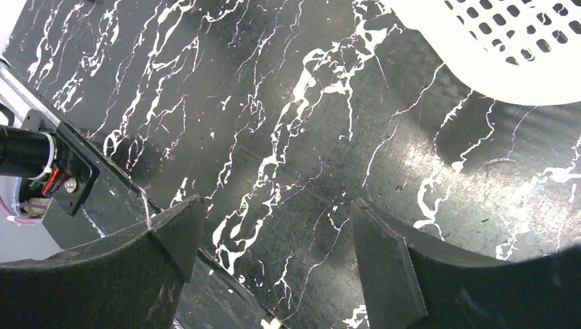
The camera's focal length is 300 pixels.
Tell me how far into the scene the white perforated plastic basket near column 505, row 42 sits, measured from the camera. (in mm) A rough figure will do.
202 mm
Need to know: does aligning with the white perforated plastic basket near column 505, row 42 require a leftward move of the jaws? True or false?
False
